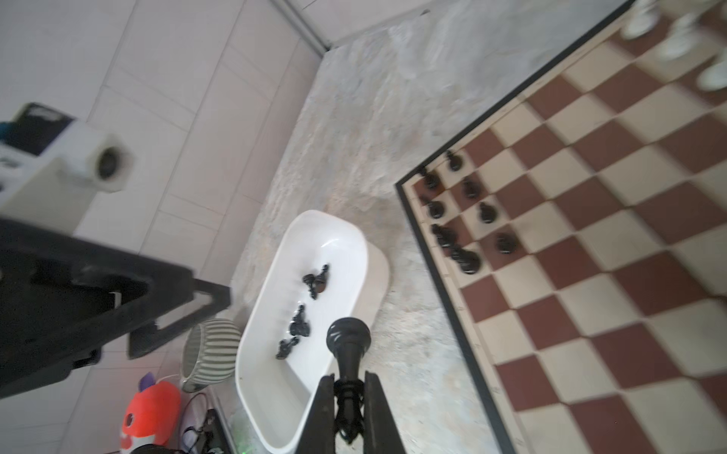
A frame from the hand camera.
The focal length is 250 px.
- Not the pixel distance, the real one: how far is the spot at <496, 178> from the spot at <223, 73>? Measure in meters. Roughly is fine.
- The distance is about 0.56 meters.
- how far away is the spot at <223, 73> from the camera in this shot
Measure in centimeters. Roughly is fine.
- It's 53 centimeters away.
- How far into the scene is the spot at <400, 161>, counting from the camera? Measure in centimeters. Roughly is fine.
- It's 35 centimeters away.
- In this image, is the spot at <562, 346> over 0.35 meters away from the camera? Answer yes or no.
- no
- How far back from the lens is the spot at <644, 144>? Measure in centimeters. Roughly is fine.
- I'd say 18 centimeters.
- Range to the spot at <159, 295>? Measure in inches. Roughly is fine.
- I'd say 5 inches.
